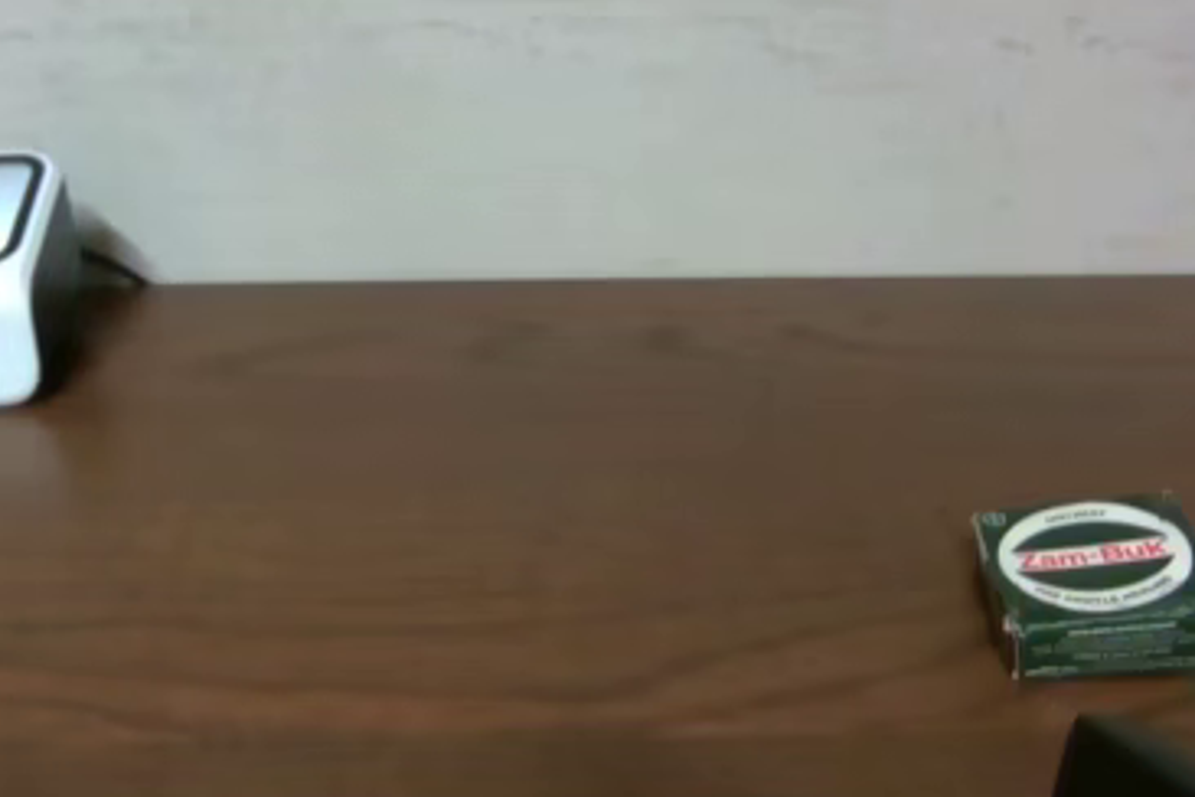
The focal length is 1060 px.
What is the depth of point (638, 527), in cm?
41.3
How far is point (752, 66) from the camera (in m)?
0.565
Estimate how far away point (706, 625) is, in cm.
36.4
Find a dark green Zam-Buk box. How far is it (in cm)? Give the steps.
Pixel: (1108, 599)
Opposite edges: (1096, 500), (1113, 672)
Size in the image = √((1113 − 1096)² + (672 − 500)²) = 173 px
Real size ≈ 5.9 cm
Depth = focal length × real size ÷ size in the image = 1060 × 5.9 ÷ 173 = 36.2 cm
